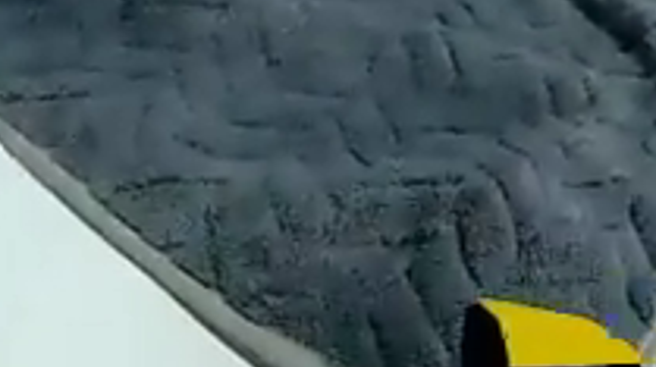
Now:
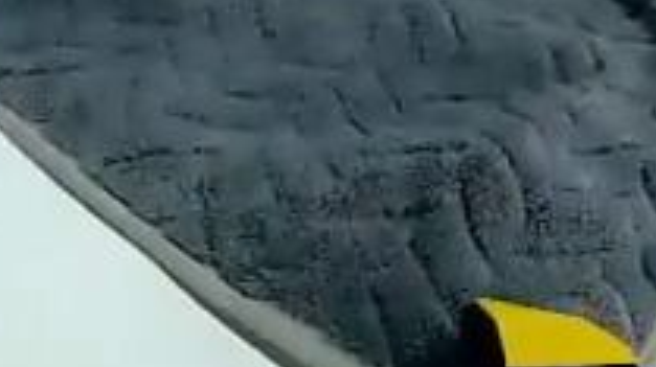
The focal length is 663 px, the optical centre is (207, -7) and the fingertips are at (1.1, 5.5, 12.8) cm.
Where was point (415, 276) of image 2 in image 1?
[411, 304]
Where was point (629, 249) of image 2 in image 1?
[615, 280]
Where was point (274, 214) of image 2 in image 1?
[278, 243]
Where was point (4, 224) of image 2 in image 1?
[13, 243]
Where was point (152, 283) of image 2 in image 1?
[156, 304]
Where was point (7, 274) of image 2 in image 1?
[8, 284]
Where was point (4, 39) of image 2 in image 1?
[15, 61]
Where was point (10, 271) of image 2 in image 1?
[11, 282]
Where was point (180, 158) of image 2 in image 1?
[188, 186]
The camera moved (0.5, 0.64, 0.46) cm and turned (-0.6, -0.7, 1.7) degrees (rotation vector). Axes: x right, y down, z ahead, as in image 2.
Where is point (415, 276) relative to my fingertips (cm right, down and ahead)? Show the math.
In image 1: (411, 304)
Lens distortion: too large to triangulate
Depth ≈ 13.0 cm
Right of the camera ≈ 4.5 cm
Down from the camera ≈ 6.2 cm
Offset = (right, down, depth) - fingertips = (4.5, 6.2, 13.0) - (1.1, 5.5, 12.8) = (3.4, 0.7, 0.2) cm
Between the fingers? maybe
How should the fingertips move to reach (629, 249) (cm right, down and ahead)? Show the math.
In image 1: (615, 280)
Lens distortion: too large to triangulate
Depth ≈ 13.3 cm
Right of the camera ≈ 10.6 cm
Down from the camera ≈ 6.5 cm
Offset = (right, down, depth) - fingertips = (10.6, 6.5, 13.3) - (1.1, 5.5, 12.8) = (9.5, 1.0, 0.5) cm
Between the fingers? no
